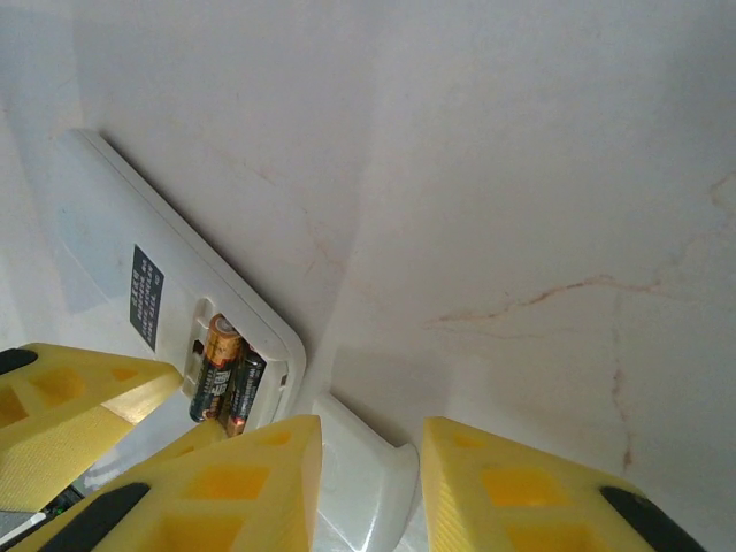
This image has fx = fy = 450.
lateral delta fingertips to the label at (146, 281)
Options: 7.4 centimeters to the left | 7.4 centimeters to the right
7.4 centimeters to the left
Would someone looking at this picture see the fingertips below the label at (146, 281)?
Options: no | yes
yes
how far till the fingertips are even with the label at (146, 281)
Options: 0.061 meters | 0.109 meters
0.061 meters
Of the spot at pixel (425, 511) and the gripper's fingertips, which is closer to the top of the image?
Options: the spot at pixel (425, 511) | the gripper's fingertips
the gripper's fingertips
